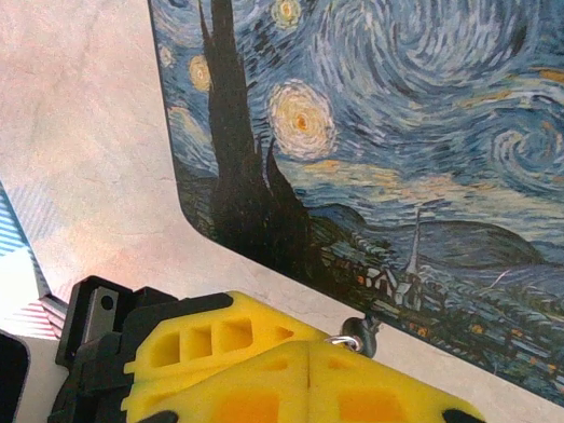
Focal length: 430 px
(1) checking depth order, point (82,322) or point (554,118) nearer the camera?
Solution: Point (554,118)
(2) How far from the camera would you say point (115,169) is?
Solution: About 35.0 centimeters
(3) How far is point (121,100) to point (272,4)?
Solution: About 22.6 centimeters
